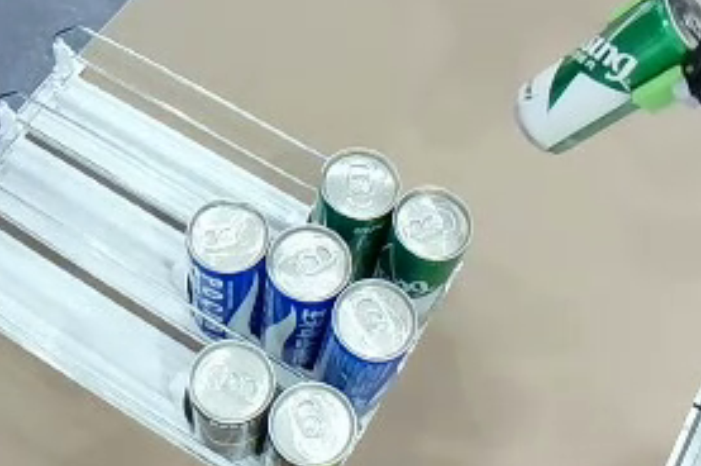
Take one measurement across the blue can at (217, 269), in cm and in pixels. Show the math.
Physical size ≈ 4.3 cm
Opposite edges: (191, 269), (261, 269)
Size in the image = 261 - 191 = 70 px
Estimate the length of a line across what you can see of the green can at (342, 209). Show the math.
Physical size ≈ 4.6 cm
Opposite edges: (317, 203), (388, 221)
Size in the image = sqrt((388 - 317)^2 + (221 - 203)^2) = 73 px
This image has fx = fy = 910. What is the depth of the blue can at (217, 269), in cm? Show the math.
Distance from the camera = focal length * physical size / size in the image = 910 * 4.3 / 70 = 55.9 cm
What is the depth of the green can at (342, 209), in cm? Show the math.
Distance from the camera = focal length * physical size / size in the image = 910 * 4.6 / 73 = 57.3 cm
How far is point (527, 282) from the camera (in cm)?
70.0
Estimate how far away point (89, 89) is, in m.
0.756
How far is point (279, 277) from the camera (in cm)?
54.5
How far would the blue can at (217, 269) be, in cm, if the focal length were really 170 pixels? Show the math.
Distance from the camera = focal length * physical size / size in the image = 170 * 4.3 / 70 = 10.4 cm
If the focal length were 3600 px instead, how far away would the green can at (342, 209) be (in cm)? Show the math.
Distance from the camera = focal length * physical size / size in the image = 3600 * 4.6 / 73 = 226.8 cm
